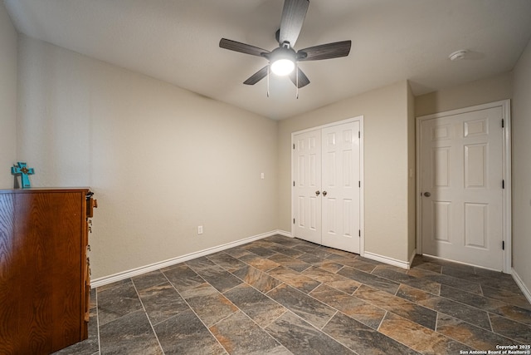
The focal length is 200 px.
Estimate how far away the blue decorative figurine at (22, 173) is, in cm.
170.1
